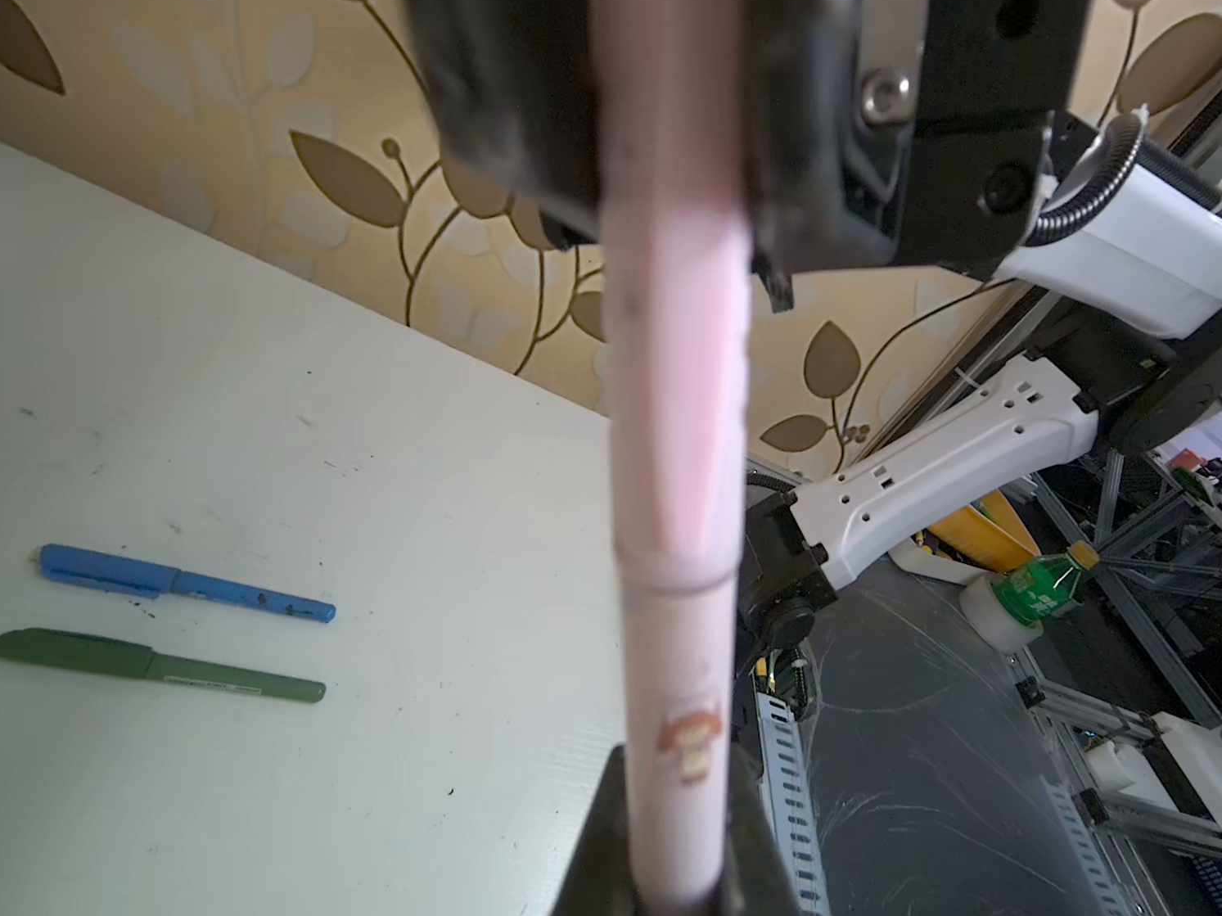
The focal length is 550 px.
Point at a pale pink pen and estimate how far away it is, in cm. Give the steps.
Location: (659, 501)
Endpoints: (612, 464), (743, 459)
Span in pixels = sqrt((743 - 612)^2 + (464 - 459)^2) = 131 px
Real span ≈ 1.2 cm
Distance = focal length * real span / span in pixels = 550 * 1.2 / 131 = 5.0 cm
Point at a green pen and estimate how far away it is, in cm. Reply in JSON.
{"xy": [75, 652], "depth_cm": 26.8}
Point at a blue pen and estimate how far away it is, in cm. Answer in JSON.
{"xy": [75, 566], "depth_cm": 29.0}
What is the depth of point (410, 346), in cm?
54.8
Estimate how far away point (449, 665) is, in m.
0.363
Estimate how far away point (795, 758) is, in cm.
45.0
